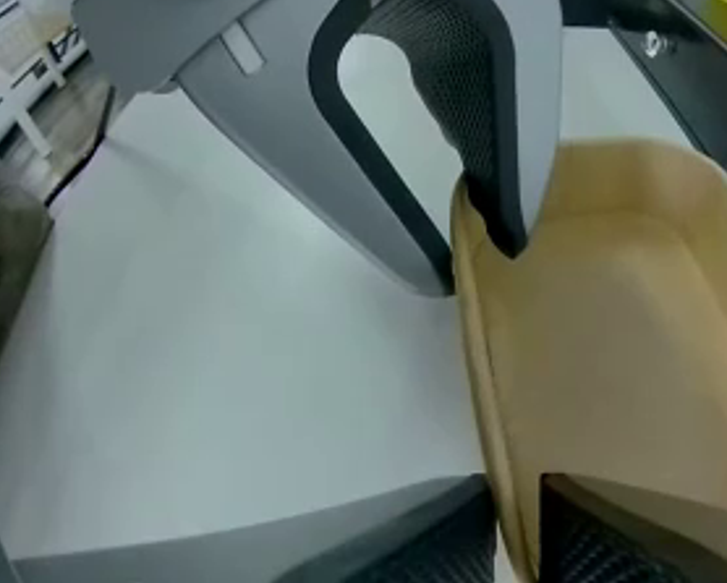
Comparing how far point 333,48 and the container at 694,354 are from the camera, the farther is the container at 694,354.
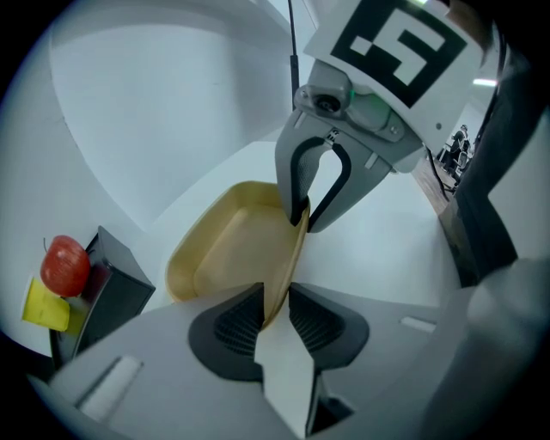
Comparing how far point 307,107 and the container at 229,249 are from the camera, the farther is the container at 229,249.
